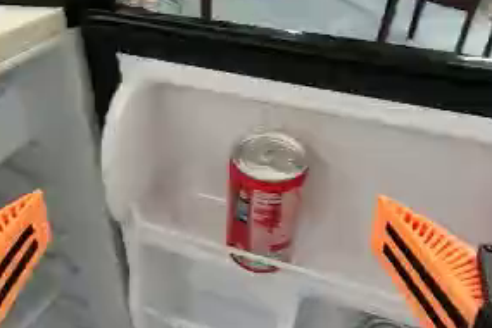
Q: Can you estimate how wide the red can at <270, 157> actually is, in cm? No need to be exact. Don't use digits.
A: five centimetres
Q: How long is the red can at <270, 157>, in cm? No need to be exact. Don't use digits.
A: nine centimetres
